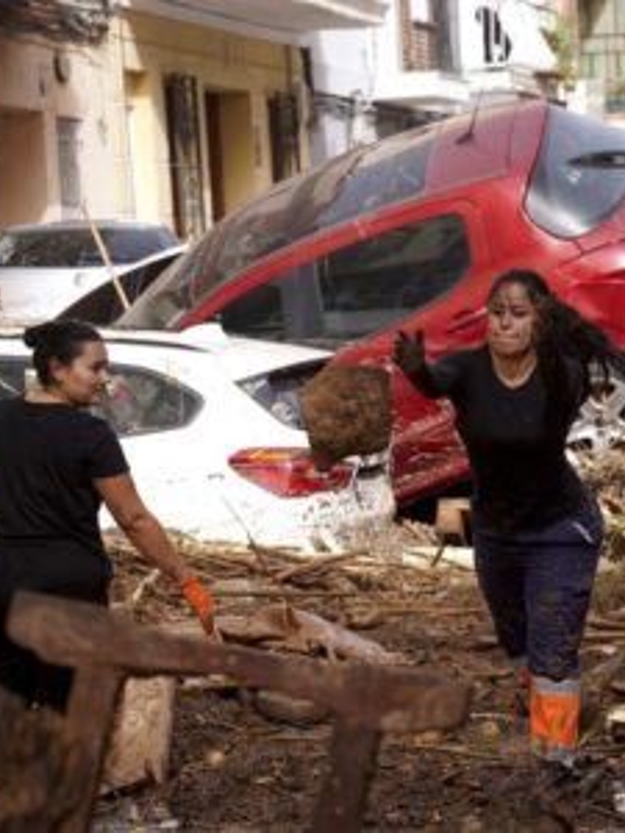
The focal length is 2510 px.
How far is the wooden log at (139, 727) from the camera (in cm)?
752.7
